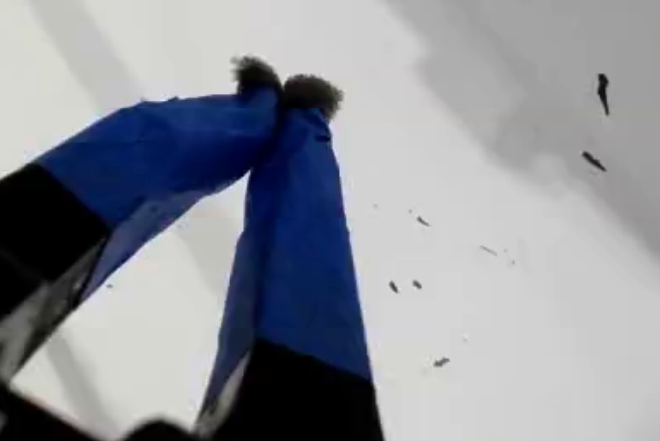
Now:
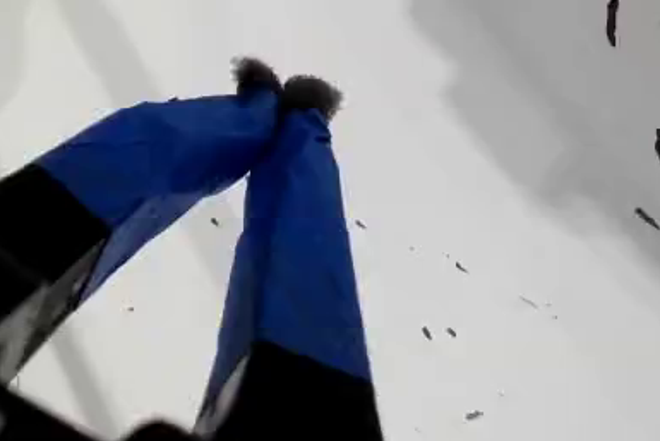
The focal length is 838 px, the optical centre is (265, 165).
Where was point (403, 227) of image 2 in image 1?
[367, 186]
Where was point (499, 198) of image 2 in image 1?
[456, 151]
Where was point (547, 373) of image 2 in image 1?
[509, 316]
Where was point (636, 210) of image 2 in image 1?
[583, 154]
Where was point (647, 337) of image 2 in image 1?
[599, 274]
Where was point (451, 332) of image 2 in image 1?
[417, 284]
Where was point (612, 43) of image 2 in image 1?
out of view
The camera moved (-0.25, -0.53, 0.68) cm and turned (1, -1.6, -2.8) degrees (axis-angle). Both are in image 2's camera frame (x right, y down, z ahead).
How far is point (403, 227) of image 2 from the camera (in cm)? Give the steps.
In image 1: (367, 186)
Lens distortion: small
Without the rotation = (367, 186) rotated by (-1, 1.6, 2.8) degrees = (389, 206)
Disparity in y = 206 - 227 = -21 px
Pixels from centre = 206 - 165 = 41 px
Depth = (focal length * move down - pixels from centre * move ahead) / disparity = (838 * (-0.53) - 41 * 0.68) / (-21) = (-444.14 - 27.88) / (-21) = -472.02 / (-21) = 22.5 cm
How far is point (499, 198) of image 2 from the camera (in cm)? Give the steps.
In image 1: (456, 151)
Lens distortion: small
Without the rotation = (456, 151) rotated by (-1, 1.6, 2.8) degrees = (481, 176)
Disparity in y = 176 - 198 = -22 px
Pixels from centre = 176 - 165 = 11 px
Depth = (focal length * move down - pixels from centre * move ahead) / disparity = (838 * (-0.53) - 11 * 0.68) / (-22) = (-444.14 - 7.48) / (-22) = -451.62 / (-22) = 20.5 cm
